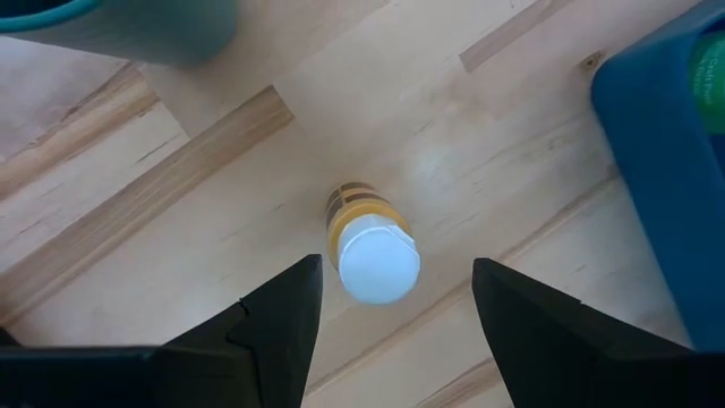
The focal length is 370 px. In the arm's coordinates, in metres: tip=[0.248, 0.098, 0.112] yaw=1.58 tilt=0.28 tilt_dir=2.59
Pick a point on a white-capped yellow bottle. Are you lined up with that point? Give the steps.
White-capped yellow bottle: pixel (370, 246)
Where the gripper would land: (391, 261)
Gap right in the image ≈ -0.007 m
Gap up in the image ≈ 0.005 m
Image right, in the arm's axes = (cos(yaw), sin(yaw)) = (cos(1.58), sin(1.58)) = (-0.009, 1.000)
Image up, in the arm's axes = (-sin(yaw), cos(yaw)) = (-1.000, -0.009)
Move = gap right × image right + gap up × image up = -0.007 × (-0.009, 1.000) + 0.005 × (-1.000, -0.009) = (-0.005, -0.007) m
New position = tip + move = (0.248, 0.098) + (-0.005, -0.007) = (0.243, 0.091) m
Length of the move = √((-0.005)² + (-0.007)²) = 0.009 m
Lined up (within 0.02 m)? 0.009 < 0.02, so yes
